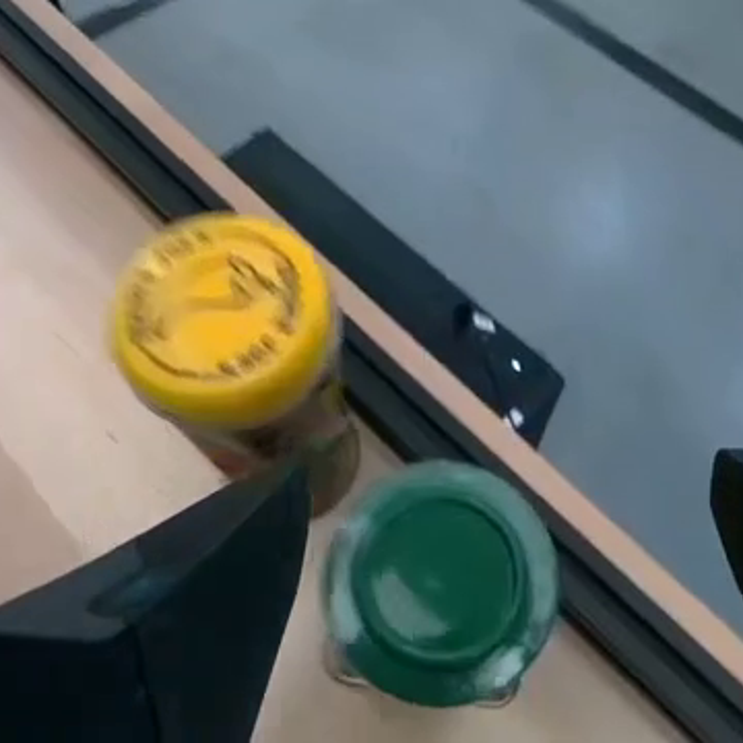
Input: Going to the yellow cap near 223,318 after the green-capped jar, would the gripper head right or left?
Output: left
Input: Seen from the camera, does reaching the green-capped jar from its right put the hand between the yellow cap near 223,318 and the green-capped jar?
Output: no
